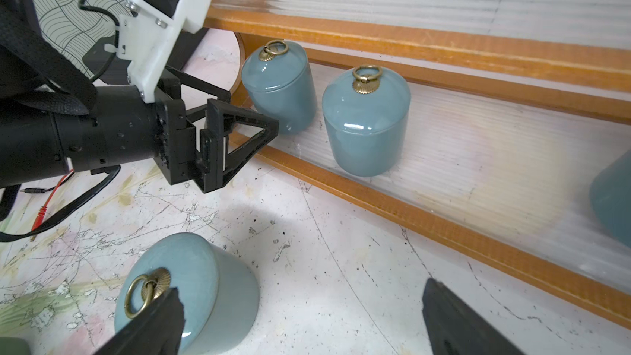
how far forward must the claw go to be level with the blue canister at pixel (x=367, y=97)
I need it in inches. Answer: 5.5 in.
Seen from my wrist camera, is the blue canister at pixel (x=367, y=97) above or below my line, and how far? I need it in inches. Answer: 1.5 in up.
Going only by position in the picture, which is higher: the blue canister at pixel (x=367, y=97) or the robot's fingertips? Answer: The blue canister at pixel (x=367, y=97).
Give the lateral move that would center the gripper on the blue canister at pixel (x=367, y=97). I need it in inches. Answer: 2.1 in right.
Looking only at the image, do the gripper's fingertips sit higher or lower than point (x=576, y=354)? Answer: Higher.
